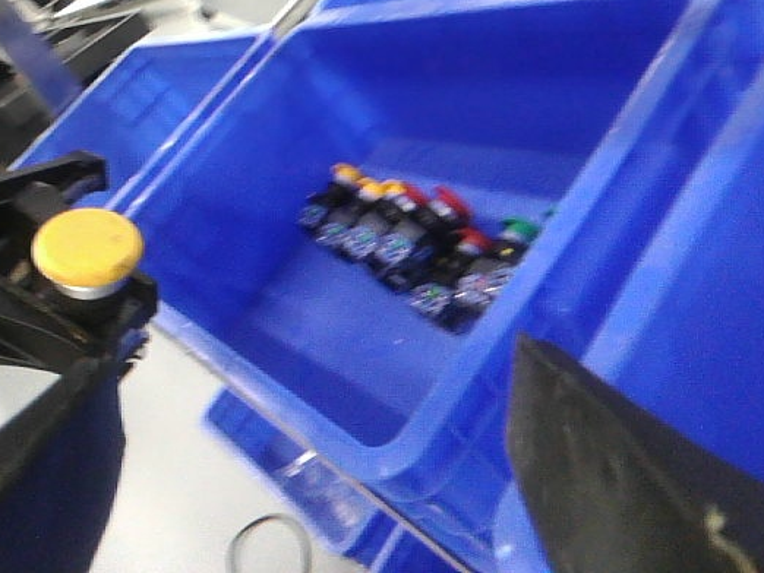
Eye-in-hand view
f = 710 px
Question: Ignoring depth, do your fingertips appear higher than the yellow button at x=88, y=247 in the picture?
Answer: nope

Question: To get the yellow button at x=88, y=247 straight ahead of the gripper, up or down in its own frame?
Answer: down

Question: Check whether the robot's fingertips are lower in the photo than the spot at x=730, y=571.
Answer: nope

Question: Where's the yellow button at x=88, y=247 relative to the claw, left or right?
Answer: left

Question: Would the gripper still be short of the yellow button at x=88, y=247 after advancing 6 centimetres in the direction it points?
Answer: yep

